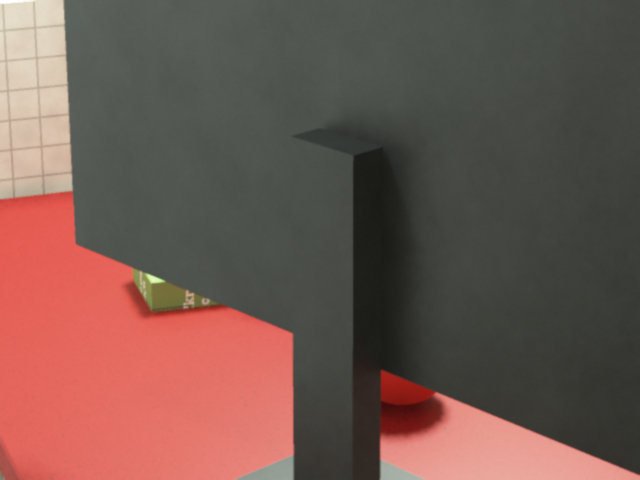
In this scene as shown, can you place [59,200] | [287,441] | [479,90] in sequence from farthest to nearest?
[59,200], [287,441], [479,90]

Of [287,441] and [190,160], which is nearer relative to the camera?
[190,160]

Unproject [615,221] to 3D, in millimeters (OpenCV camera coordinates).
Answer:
(160, -10, 1073)

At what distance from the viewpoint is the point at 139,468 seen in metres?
1.410

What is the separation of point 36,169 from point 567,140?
3.258 feet

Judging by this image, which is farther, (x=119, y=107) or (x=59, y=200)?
(x=59, y=200)

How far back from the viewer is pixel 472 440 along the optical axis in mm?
1451

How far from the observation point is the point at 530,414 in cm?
115.6

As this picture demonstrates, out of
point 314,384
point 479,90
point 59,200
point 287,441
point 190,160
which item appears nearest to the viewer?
point 479,90

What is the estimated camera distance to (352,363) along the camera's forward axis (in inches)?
48.09

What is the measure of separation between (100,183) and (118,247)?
4.8 centimetres

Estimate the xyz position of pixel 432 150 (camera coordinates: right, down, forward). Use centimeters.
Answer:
(6.6, -5.3, 116.3)

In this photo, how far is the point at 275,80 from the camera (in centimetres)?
125.2

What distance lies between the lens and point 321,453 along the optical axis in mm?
1265

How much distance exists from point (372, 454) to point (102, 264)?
1.970 ft

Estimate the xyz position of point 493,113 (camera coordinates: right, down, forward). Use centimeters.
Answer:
(9.8, -7.2, 112.0)

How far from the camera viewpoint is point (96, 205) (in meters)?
1.429

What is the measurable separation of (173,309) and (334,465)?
0.463 m

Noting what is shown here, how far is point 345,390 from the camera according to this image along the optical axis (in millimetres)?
1232

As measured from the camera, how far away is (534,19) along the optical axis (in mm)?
1081

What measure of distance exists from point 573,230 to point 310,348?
22.3 centimetres

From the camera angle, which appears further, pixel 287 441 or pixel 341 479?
pixel 287 441

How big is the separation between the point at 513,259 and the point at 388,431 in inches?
14.17
